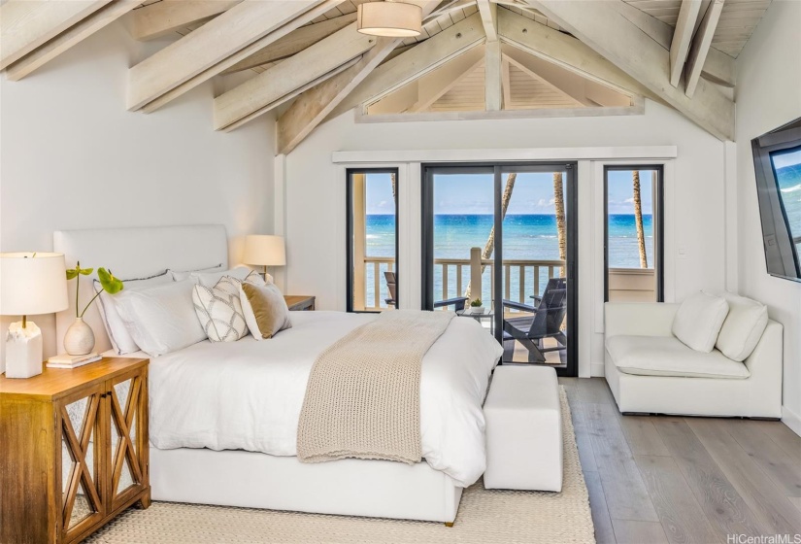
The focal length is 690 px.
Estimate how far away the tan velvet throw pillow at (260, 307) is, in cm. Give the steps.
Edges: (264, 282), (263, 339)
True size ≈ 32.0 cm
Size in the image = √((264 − 263)² + (339 − 282)²) = 57 px
Depth = focal length × true size ÷ size in the image = 690 × 32.0 ÷ 57 = 387.4 cm
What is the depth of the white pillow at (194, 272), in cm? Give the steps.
Edges: (171, 275), (225, 268)
True size ≈ 33.1 cm
Size in the image = √((225 − 171)² + (275 − 268)²) = 54 px
Depth = focal length × true size ÷ size in the image = 690 × 33.1 ÷ 54 = 422.9 cm
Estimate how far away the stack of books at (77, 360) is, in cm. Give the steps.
Edges: (46, 362), (101, 359)
True size ≈ 23.8 cm
Size in the image = √((101 − 46)² + (362 − 359)²) = 55 px
Depth = focal length × true size ÷ size in the image = 690 × 23.8 ÷ 55 = 298.6 cm
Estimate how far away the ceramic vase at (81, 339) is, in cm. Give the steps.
Edges: (79, 317), (79, 355)
True size ≈ 17.3 cm
Size in the image = 355 − 317 = 38 px
Depth = focal length × true size ÷ size in the image = 690 × 17.3 ÷ 38 = 314.1 cm
